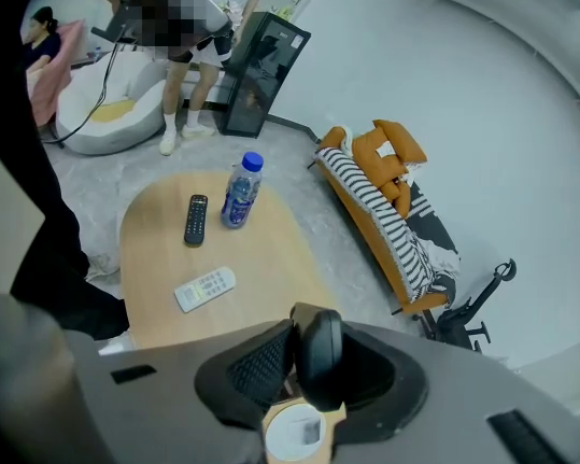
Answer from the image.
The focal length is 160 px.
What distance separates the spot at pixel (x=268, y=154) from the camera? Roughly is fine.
150 cm

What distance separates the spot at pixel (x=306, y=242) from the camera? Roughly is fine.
53 cm

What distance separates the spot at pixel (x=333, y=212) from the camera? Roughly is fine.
148 cm

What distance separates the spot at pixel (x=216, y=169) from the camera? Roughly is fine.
112 cm

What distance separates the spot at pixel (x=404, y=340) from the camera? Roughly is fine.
6 cm

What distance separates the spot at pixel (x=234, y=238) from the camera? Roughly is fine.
43 cm

